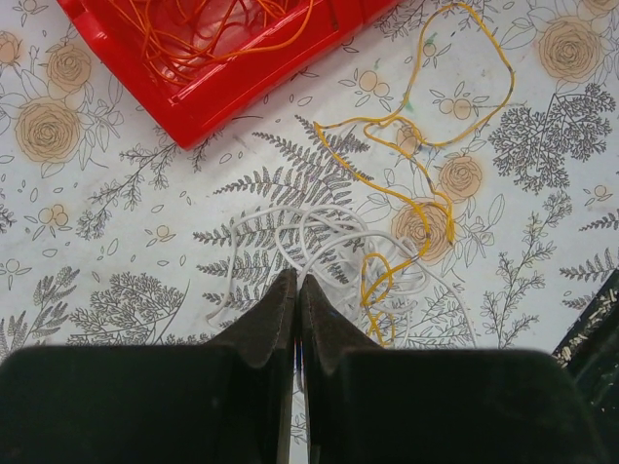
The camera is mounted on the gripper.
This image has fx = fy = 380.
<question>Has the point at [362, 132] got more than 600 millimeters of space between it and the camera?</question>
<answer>No</answer>
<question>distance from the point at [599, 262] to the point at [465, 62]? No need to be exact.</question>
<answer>152 millimeters</answer>
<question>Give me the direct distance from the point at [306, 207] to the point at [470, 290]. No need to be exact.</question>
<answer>115 millimeters</answer>
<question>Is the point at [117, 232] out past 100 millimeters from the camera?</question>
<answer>Yes</answer>
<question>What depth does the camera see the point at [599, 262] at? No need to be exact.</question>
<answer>242 millimeters</answer>
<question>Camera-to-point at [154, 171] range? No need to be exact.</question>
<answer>231 millimeters</answer>
